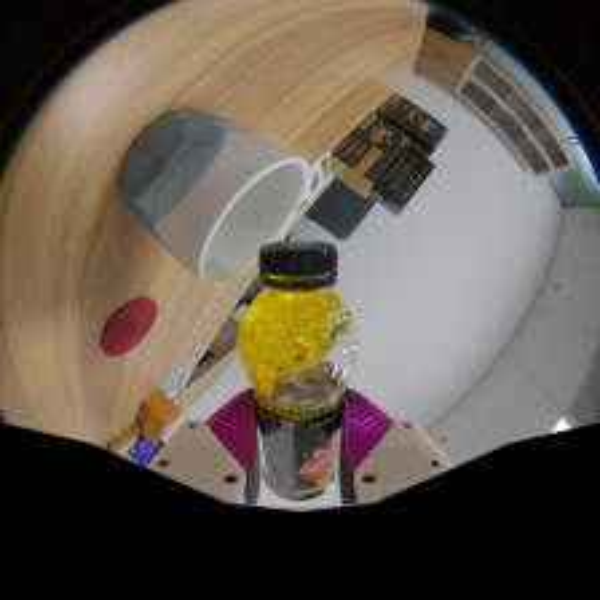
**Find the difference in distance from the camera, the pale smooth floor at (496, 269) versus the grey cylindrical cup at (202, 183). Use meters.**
Just about 1.329m.

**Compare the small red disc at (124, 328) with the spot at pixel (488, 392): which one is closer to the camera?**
I'd say the small red disc at (124, 328).

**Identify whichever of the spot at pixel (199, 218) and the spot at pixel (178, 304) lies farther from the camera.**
The spot at pixel (178, 304) is the more distant one.

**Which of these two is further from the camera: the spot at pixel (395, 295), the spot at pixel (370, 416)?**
The spot at pixel (395, 295) is further.

